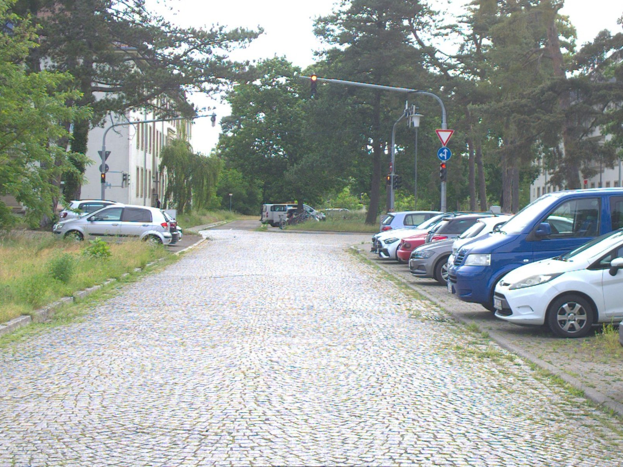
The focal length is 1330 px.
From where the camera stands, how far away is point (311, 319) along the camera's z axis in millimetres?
18303

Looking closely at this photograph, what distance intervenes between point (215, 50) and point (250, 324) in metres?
46.7

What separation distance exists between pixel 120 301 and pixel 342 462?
14181 mm

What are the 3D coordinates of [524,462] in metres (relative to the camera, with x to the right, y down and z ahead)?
(1.33, 1.43, 8.35)

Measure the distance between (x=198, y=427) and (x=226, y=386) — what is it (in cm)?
204

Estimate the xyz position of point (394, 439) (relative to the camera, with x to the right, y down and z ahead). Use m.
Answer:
(0.56, 1.37, 8.92)

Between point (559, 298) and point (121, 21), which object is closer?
point (559, 298)

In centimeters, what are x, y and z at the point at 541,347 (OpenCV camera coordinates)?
(276, 136, 1601)

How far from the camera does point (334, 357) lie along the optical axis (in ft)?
45.0

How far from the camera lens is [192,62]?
216 ft

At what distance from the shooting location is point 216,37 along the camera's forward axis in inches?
2457

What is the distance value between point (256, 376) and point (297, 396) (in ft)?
4.22

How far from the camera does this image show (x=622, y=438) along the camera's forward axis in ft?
32.2

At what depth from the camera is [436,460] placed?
817 cm

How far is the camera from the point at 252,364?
12.9 meters

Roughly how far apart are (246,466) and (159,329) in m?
8.75

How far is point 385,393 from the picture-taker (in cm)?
1107

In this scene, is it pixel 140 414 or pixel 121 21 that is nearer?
pixel 140 414

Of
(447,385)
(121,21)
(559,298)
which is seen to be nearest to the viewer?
(447,385)

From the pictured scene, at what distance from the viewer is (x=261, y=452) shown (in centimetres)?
843

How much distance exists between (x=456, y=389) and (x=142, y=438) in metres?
3.70

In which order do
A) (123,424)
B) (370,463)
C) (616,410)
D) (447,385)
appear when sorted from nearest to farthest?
(370,463), (123,424), (616,410), (447,385)
